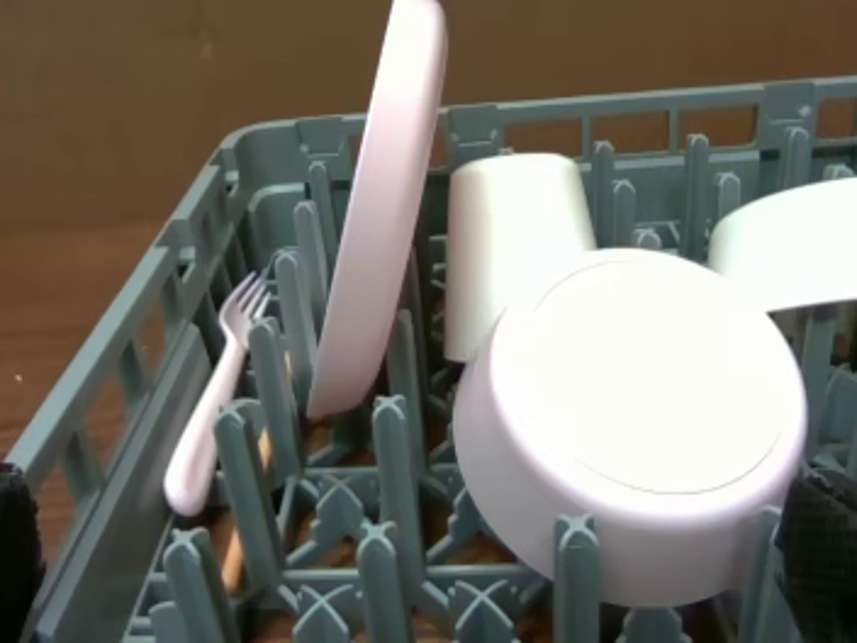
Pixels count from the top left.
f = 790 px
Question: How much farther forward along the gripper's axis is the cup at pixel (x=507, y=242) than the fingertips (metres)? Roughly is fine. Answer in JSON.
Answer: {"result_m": 0.22}

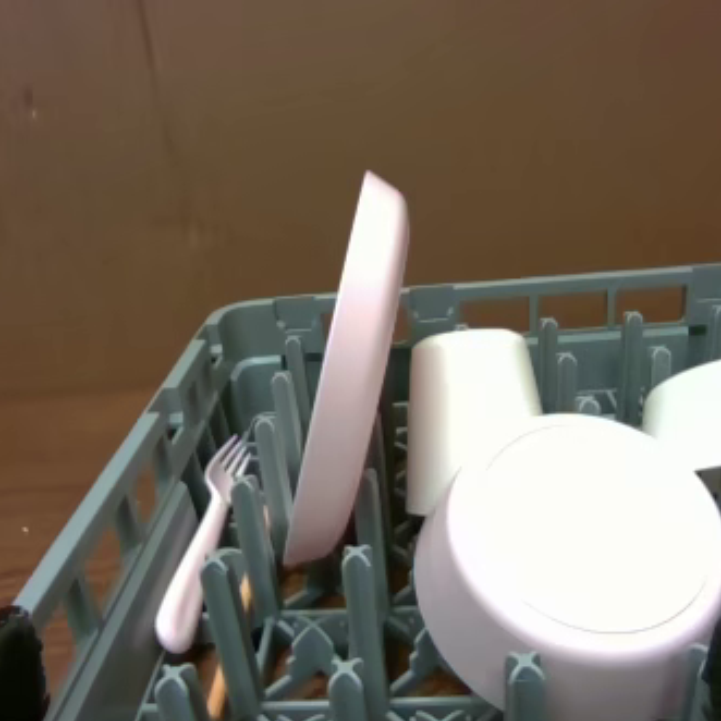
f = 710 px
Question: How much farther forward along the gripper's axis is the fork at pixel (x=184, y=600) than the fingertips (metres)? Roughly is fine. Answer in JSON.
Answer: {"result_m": 0.18}

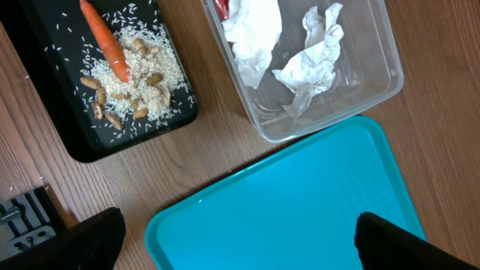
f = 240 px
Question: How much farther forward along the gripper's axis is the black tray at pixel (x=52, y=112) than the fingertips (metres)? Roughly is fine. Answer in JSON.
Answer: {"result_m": 0.23}

